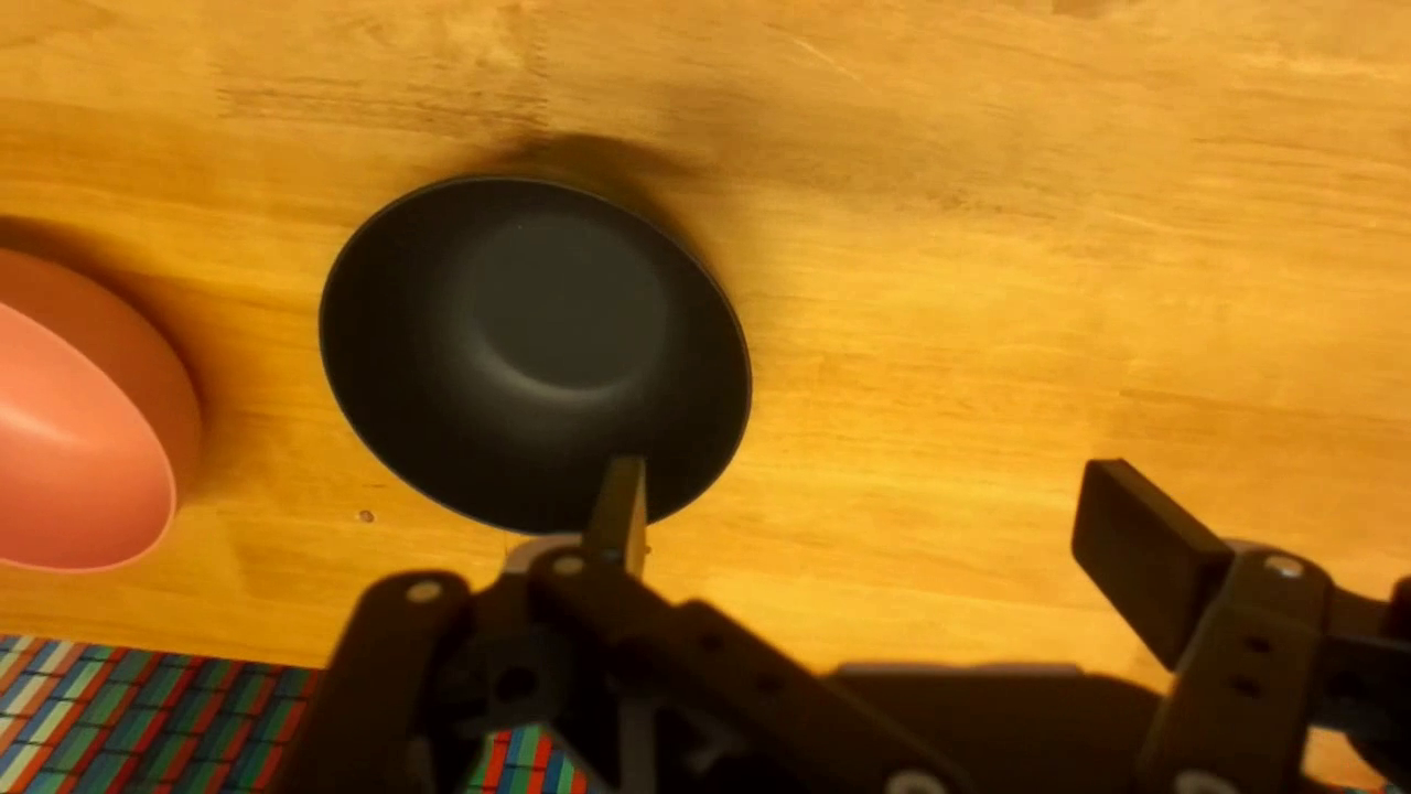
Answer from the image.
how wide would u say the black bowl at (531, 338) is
177 mm
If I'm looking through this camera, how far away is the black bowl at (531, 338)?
389 mm
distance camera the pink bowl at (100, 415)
422 mm
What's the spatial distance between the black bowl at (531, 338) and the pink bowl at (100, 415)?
237 mm
